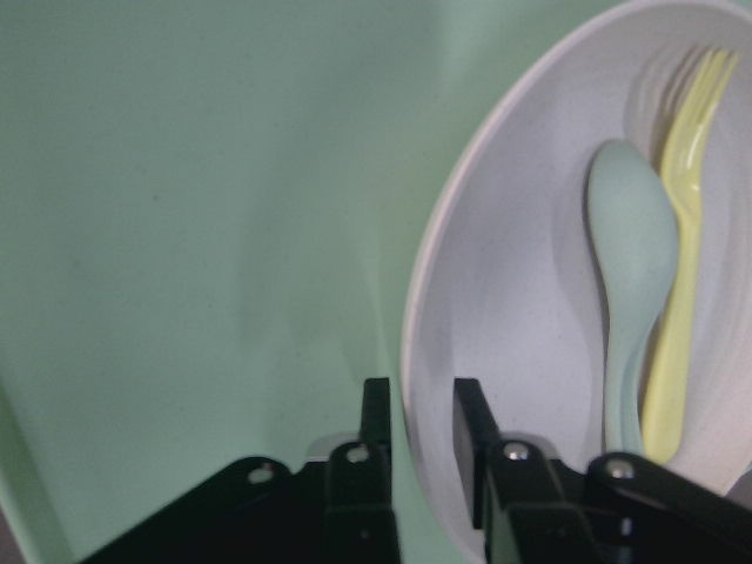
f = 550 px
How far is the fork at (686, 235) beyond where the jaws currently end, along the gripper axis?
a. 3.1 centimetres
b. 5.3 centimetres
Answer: b. 5.3 centimetres
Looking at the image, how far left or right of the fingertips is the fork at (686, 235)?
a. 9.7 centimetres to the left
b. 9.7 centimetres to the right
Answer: b. 9.7 centimetres to the right
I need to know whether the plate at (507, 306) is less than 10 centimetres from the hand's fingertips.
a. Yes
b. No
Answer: a. Yes
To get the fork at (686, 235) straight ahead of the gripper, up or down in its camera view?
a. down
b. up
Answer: b. up
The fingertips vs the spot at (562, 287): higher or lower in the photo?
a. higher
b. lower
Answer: b. lower
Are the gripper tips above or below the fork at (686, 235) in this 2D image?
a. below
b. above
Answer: a. below
